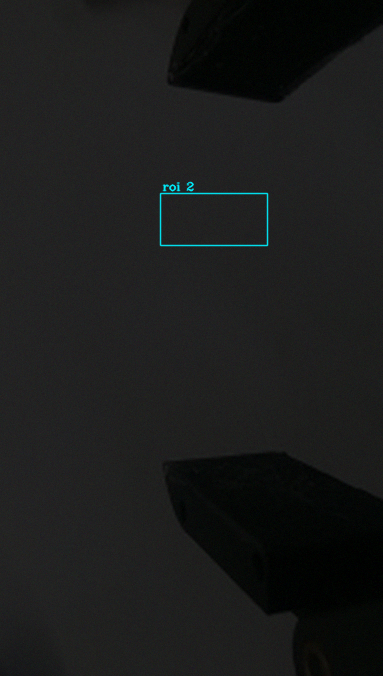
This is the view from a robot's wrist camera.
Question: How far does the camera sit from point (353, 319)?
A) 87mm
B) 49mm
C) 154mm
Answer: C

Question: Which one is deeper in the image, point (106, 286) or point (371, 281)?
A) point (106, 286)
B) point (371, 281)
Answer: A

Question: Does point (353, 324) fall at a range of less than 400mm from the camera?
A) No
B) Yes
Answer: B

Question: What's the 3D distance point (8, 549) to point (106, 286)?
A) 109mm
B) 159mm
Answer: A

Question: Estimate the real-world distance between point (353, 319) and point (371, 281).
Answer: 12mm.

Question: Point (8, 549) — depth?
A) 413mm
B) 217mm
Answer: B

